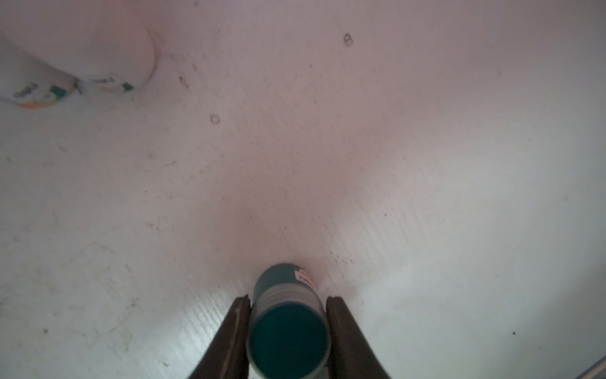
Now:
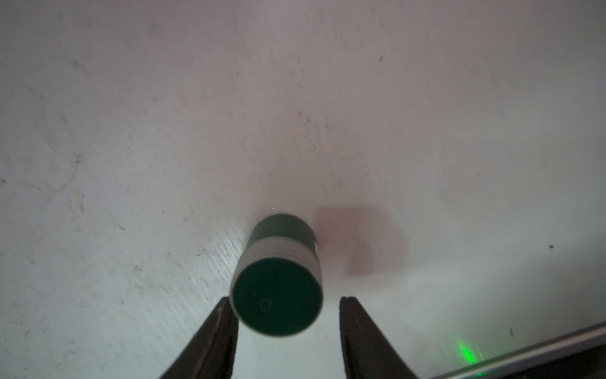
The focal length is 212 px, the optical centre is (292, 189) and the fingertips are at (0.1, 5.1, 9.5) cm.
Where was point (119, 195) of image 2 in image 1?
[169, 332]
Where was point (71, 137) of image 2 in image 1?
[132, 284]
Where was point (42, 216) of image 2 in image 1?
[79, 363]
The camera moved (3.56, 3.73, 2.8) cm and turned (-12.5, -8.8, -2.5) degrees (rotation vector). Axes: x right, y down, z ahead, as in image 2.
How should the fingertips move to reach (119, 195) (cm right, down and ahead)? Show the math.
Same point in image 1: (169, 332)
Lens distortion: small
With the camera's turn undone = (169, 332) rotated by (12.5, 8.8, 2.5) degrees = (215, 262)
Parallax in x = 215 - 119 = 96 px
Pixels from centre = 215 - 292 = -77 px
Depth = (focal length · move right - pixels from centre · move ahead) / parallax = (212 · 3.56 - (-77) · 2.8) / 96 = (754.72 - (-215.6)) / 96 = 970.32 / 96 = 10.1 cm
Right of the camera = (x - centre x) · depth / focal length = (119 - 292) · 10.1 / 212 = -8.2 cm
Down from the camera = (y - centre y) · depth / focal length = (195 - 189) · 10.1 / 212 = 0.3 cm
From the fingertips = (right, down, depth) - fingertips = (-8.2, 0.3, 10.1) - (0.1, 5.1, 9.5) = (-8.3, -4.8, 0.6) cm
Between the fingers? no
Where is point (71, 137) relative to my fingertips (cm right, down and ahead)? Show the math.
Same point in image 1: (132, 284)
Lens distortion: small
With the camera's turn undone = (132, 284) rotated by (12.5, 8.8, 2.5) degrees = (184, 221)
Parallax in x = 184 - 71 = 113 px
Pixels from centre = 184 - 292 = -108 px
Depth = (focal length · move right - pixels from centre · move ahead) / parallax = (212 · 3.56 - (-108) · 2.8) / 113 = (754.72 - (-302.4)) / 113 = 1057.12 / 113 = 9.4 cm
Right of the camera ≈ -9.8 cm
Down from the camera ≈ -2.1 cm
From the fingertips = (right, down, depth) - fingertips = (-9.8, -2.1, 9.4) - (0.1, 5.1, 9.5) = (-9.9, -7.2, -0.1) cm
Between the fingers? no
